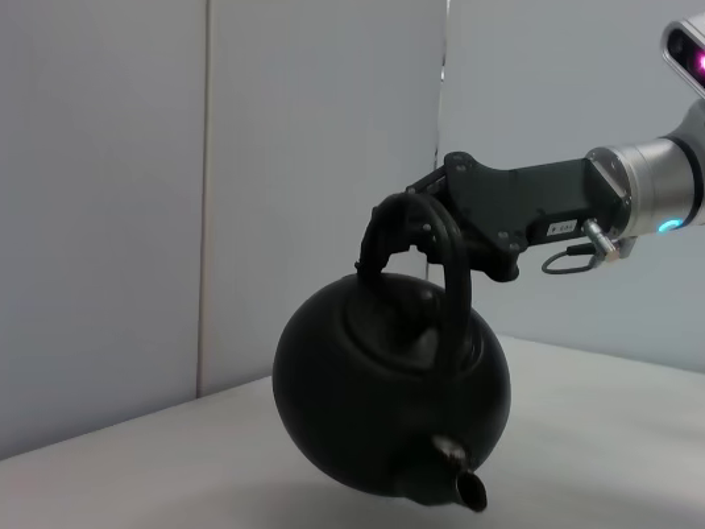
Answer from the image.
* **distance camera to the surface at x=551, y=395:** 0.73 m
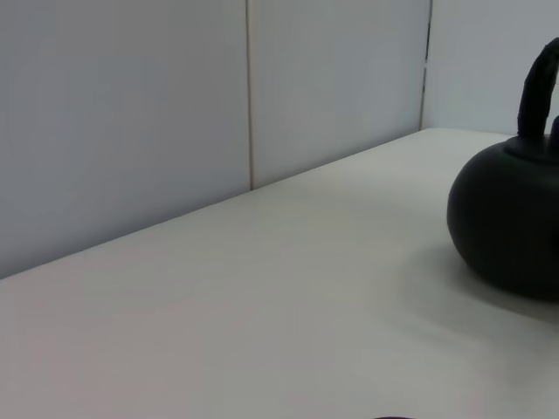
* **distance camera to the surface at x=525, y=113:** 0.37 m
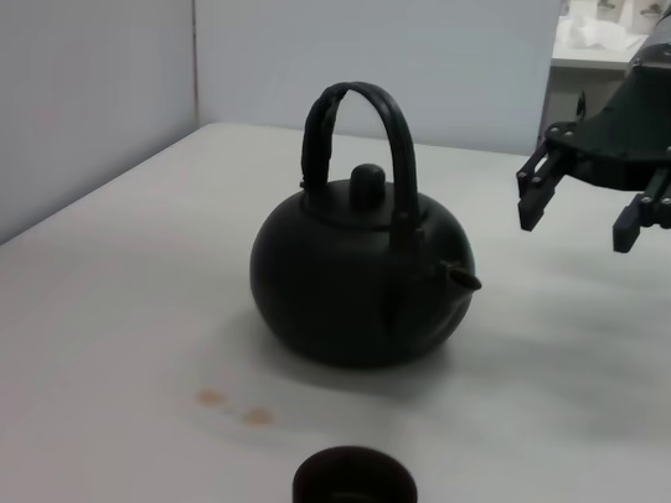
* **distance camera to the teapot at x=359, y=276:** 0.38 m
